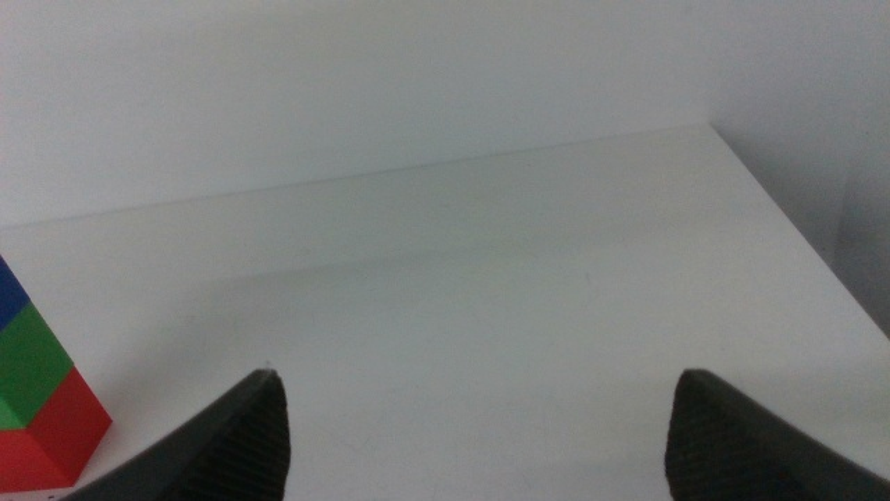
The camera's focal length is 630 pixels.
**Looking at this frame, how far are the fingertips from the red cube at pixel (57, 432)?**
0.335 m away.

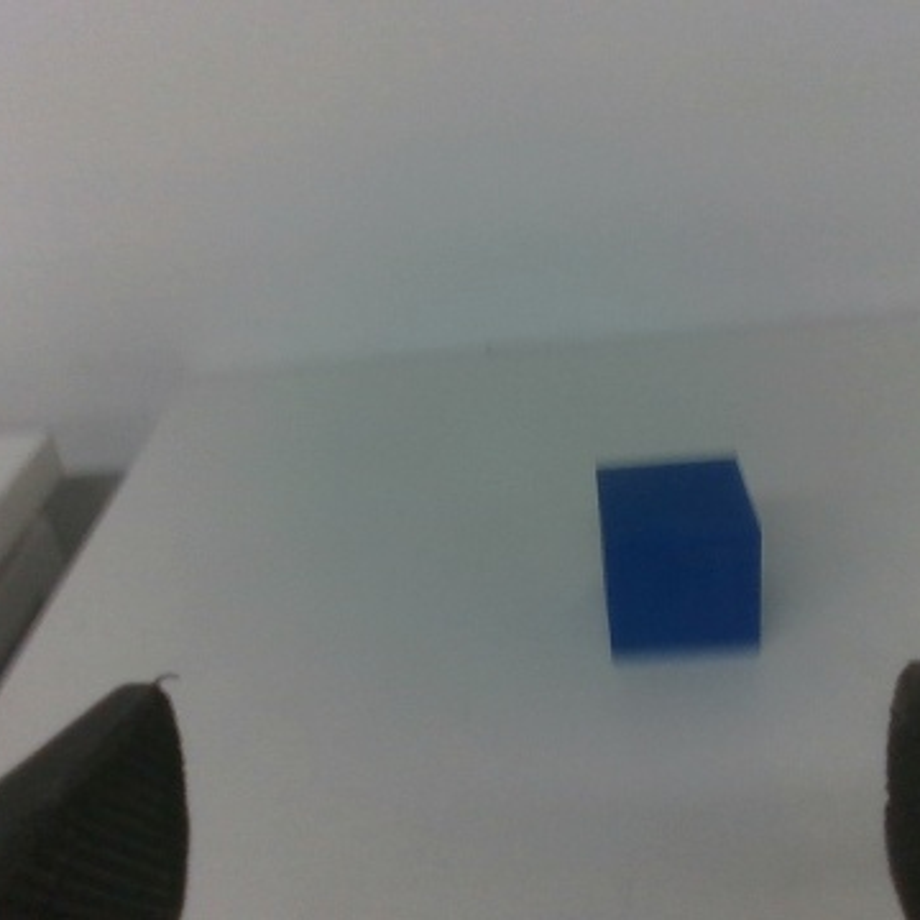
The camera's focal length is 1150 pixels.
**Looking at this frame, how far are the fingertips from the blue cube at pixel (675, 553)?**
0.259 m away.

